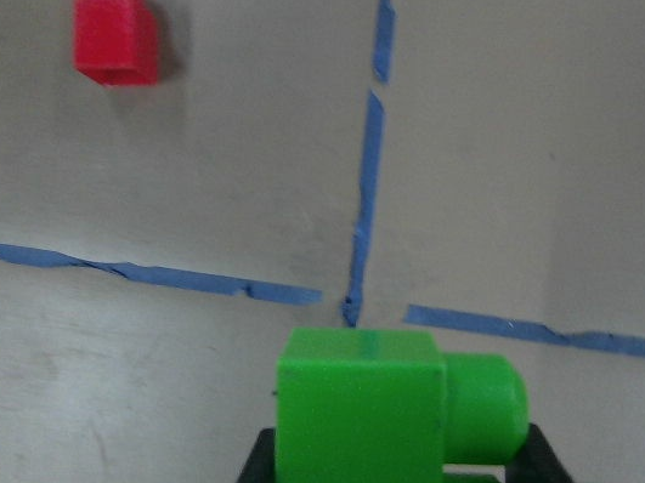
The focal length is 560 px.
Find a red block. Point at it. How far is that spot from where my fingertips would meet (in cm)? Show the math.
Where the fingertips would meet: at (395, 454), depth ≈ 16.0 cm
Red block: at (114, 51), depth ≈ 28.6 cm
Ahead = object depth − fingertip depth = 28.6 − 16.0 = 12.6 cm
Right of the fingertips ≈ -13.3 cm
Down from the fingertips ≈ -15.9 cm
Total distance = √(ahead² + right² + down²) = √(12.6² + (-13.3)² + (-15.9)²) = 24.3 cm
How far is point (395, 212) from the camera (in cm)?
32.2
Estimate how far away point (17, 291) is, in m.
0.333
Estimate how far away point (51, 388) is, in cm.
33.0
